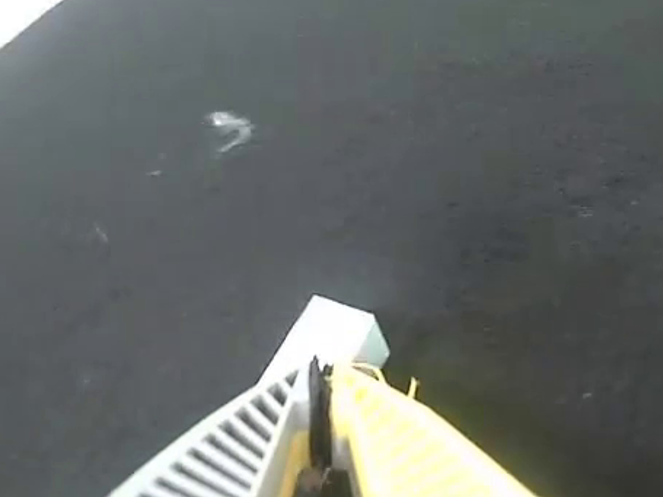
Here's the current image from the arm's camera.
real distance the spot at pixel (66,467) to the spot at pixel (210,472) = 9cm.
closest to lens, the spot at pixel (66,467) or the spot at pixel (210,472) = The spot at pixel (210,472).
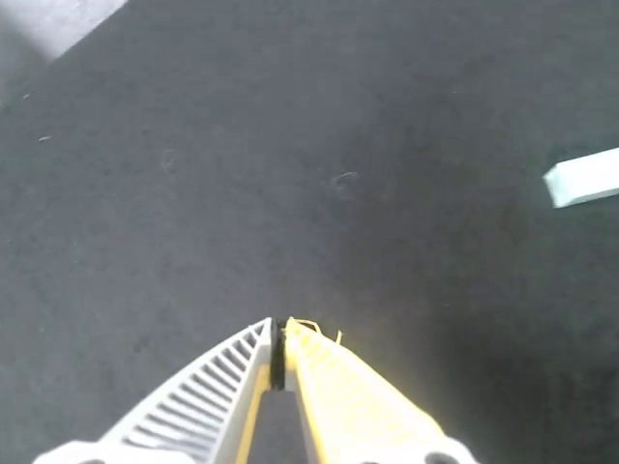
real distance the spot at pixel (142,287) to the spot at pixel (590,172) = 21cm.
closest to lens, the spot at pixel (590,172) or the spot at pixel (142,287) = The spot at pixel (590,172).
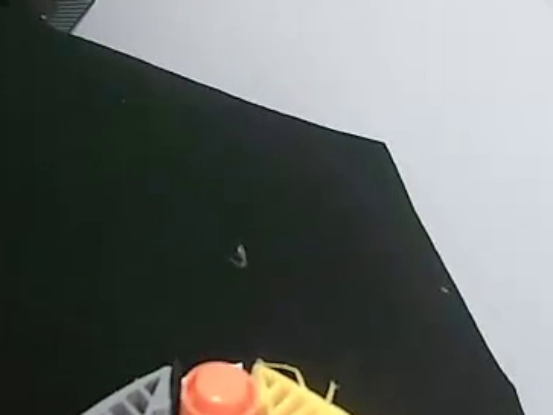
real distance the spot at pixel (381,214) to the spot at pixel (317,153) = 8cm.
closest to lens, the spot at pixel (501,385) or the spot at pixel (334,40) = The spot at pixel (501,385).
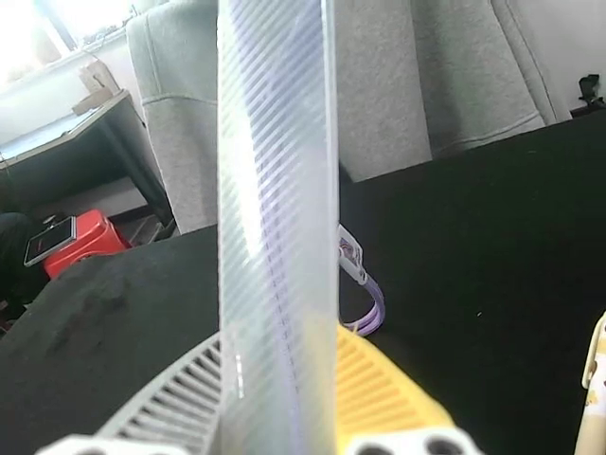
real distance the spot at pixel (477,343) to the spot at pixel (493,350) = 1cm.
closest to lens, the spot at pixel (493,350) or the spot at pixel (395,426) = The spot at pixel (395,426).
